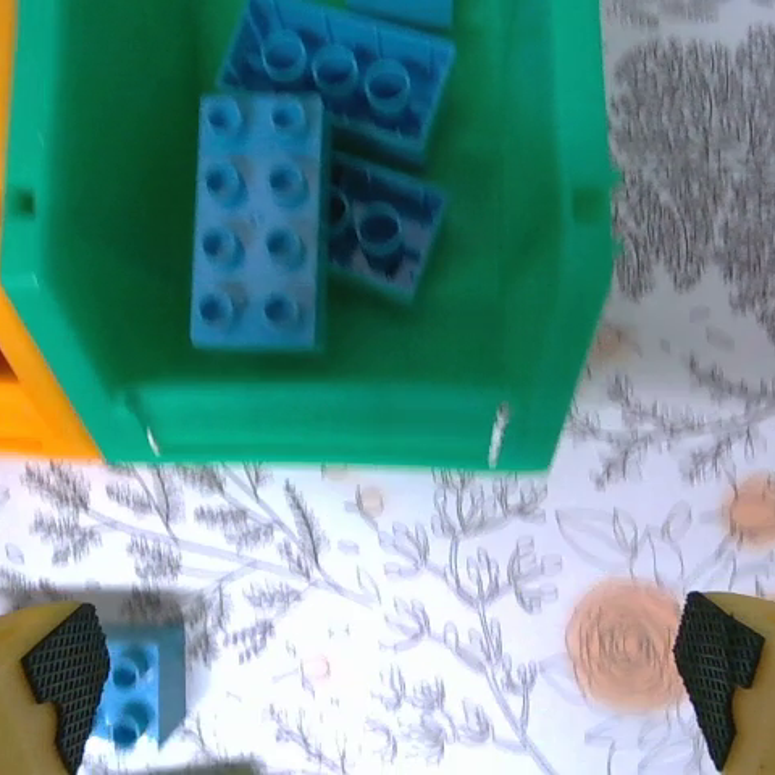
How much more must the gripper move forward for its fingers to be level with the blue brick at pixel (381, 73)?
13.0 centimetres
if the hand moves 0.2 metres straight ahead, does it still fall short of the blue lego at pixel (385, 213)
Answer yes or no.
No
